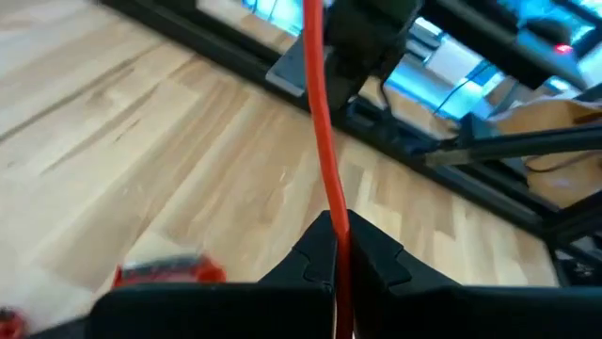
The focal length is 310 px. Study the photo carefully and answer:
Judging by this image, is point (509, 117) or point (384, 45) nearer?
point (384, 45)

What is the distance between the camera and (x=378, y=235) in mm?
80

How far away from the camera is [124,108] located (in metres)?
0.290

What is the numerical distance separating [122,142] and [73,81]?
8.6cm

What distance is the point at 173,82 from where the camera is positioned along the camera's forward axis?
33.6 centimetres

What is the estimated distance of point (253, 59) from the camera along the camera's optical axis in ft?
1.302

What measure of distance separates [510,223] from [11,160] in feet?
1.780

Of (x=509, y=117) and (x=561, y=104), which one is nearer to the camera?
(x=561, y=104)

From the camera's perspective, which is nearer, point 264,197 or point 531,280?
point 264,197

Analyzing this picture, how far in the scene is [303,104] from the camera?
382mm

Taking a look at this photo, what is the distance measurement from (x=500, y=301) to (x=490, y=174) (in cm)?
45.2

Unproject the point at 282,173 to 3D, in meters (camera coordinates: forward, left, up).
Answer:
(0.316, 0.022, -0.001)

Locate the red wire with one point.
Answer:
(324, 161)

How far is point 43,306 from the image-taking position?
18.2cm

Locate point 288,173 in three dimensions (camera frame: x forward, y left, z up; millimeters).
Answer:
(319, 16, -1)

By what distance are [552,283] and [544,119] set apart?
858 mm

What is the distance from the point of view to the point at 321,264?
0.066m

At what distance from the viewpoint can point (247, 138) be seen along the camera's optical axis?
0.327m
